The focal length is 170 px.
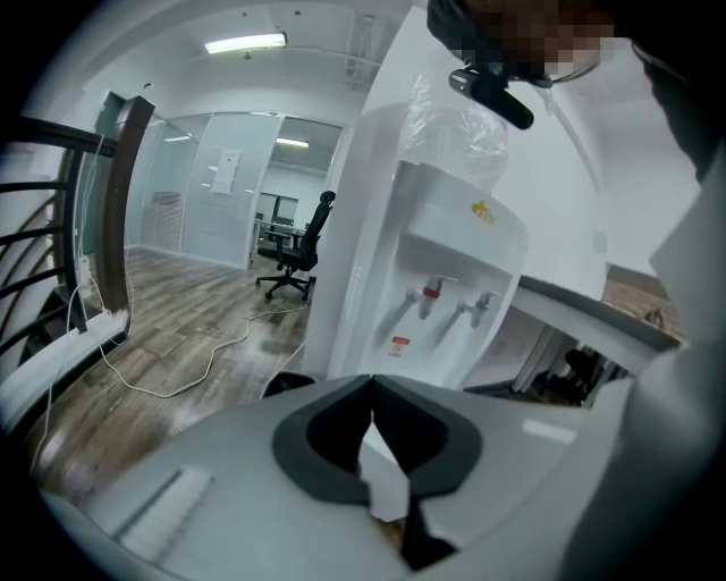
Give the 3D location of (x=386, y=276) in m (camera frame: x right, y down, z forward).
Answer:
(0.025, -0.022, 0.231)

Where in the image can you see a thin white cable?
(165, 396)

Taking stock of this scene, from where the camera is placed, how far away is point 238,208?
191.1 cm

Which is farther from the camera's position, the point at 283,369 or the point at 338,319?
the point at 283,369

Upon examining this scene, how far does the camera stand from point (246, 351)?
2.724 ft

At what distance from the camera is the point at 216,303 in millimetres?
1149

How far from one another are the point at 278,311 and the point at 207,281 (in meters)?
0.975

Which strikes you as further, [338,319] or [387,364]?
[338,319]

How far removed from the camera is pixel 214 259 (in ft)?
6.619

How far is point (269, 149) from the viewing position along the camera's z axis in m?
1.760

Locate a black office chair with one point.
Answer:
(298, 245)

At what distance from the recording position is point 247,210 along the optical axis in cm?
195.6

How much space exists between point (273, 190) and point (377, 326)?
227.00 inches

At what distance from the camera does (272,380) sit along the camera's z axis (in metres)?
0.529

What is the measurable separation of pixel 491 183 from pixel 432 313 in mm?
300

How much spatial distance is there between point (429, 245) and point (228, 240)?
110.04 inches

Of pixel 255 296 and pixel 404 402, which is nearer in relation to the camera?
pixel 404 402

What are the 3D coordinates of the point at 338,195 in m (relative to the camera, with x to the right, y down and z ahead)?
(-0.083, -0.277, 0.450)

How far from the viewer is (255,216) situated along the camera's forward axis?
81.06 inches
